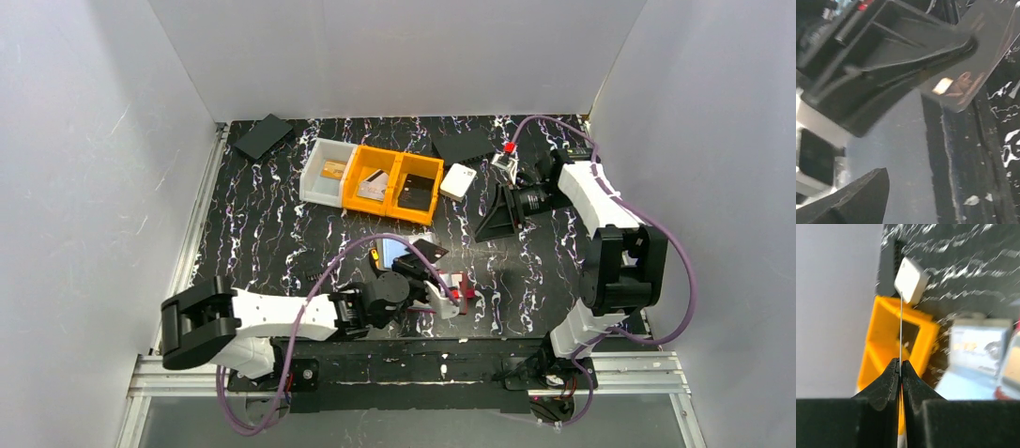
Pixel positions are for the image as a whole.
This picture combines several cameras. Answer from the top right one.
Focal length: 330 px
The spot at (x=952, y=68) appears at a camera distance of 22.4 cm.
Of the dark credit card seen at (x=971, y=61) and the spot at (x=995, y=90), the one nearer the lens is the dark credit card seen at (x=971, y=61).
Checking the spot at (x=1010, y=74) against the spot at (x=969, y=76), the farther from the camera turns out to be the spot at (x=1010, y=74).
The camera sees the spot at (x=844, y=175) at a depth of 88.8 cm.
